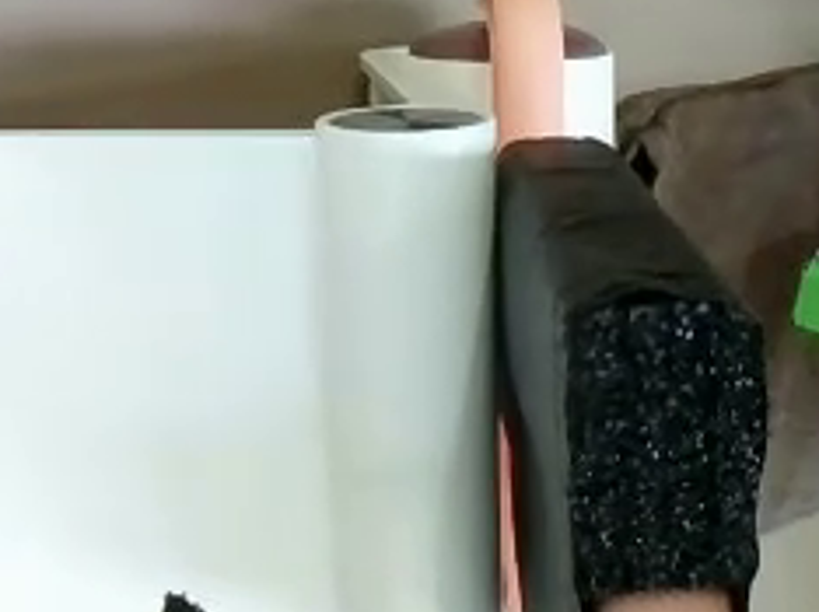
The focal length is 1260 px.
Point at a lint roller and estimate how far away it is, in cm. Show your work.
Position in the image: (411, 442)
Opposite edges: (325, 445), (490, 443)
Size in the image = sqrt((490 - 325)^2 + (445 - 443)^2) = 165 px
Actual size: about 2.5 cm
Depth = focal length * actual size / size in the image = 1260 * 2.5 / 165 = 19.1 cm
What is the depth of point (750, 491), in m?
0.127
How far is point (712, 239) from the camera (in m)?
0.382
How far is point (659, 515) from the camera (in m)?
0.126
